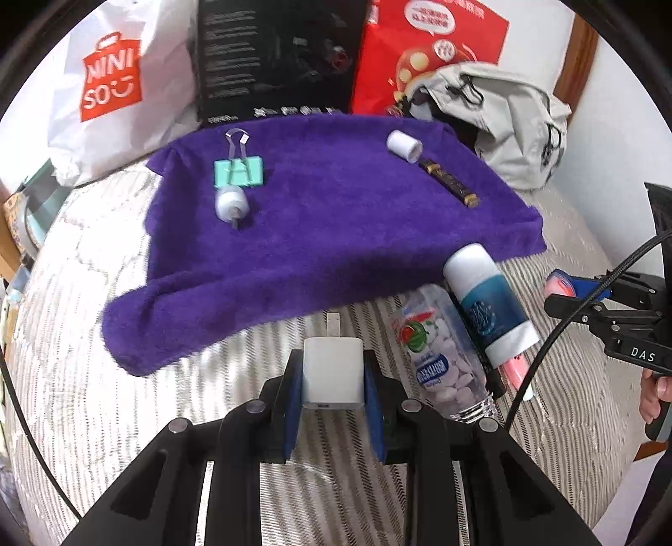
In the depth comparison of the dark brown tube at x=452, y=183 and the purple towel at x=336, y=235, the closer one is the purple towel.
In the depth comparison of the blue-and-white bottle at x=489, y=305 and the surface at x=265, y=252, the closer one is the blue-and-white bottle at x=489, y=305.
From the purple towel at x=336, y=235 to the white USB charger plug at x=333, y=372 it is 4.4 inches.
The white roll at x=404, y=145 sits 9.6 inches from the camera.
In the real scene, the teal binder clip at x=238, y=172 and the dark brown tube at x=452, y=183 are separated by 8.4 inches, point to point.
